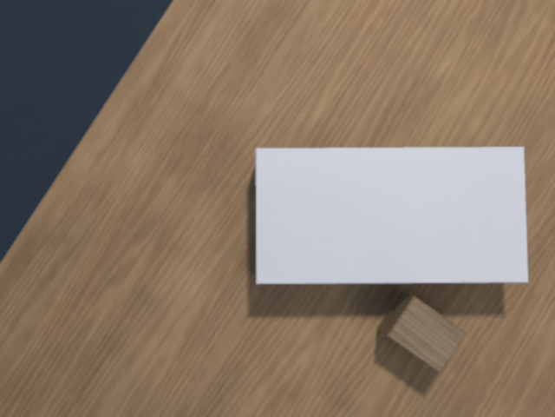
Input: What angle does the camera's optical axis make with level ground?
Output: about 87°
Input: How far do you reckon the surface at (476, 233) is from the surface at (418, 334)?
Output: about 8.2 cm
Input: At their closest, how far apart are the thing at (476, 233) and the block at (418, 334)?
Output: about 0.9 cm
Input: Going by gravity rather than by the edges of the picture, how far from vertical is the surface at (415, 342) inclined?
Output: about 90°
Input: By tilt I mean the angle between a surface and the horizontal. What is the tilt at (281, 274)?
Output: about 0°
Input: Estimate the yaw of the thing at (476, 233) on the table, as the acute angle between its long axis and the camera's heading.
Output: about 90°
